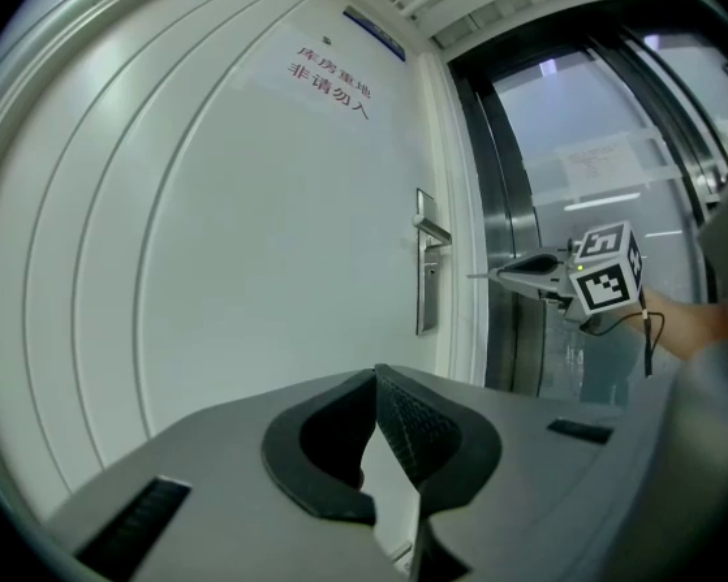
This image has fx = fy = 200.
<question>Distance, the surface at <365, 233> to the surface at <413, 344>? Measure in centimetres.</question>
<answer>24 centimetres</answer>
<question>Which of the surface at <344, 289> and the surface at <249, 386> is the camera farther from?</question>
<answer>The surface at <344, 289></answer>
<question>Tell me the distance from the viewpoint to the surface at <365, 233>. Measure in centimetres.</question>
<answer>32 centimetres</answer>
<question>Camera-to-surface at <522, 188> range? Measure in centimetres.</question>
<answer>64 centimetres</answer>
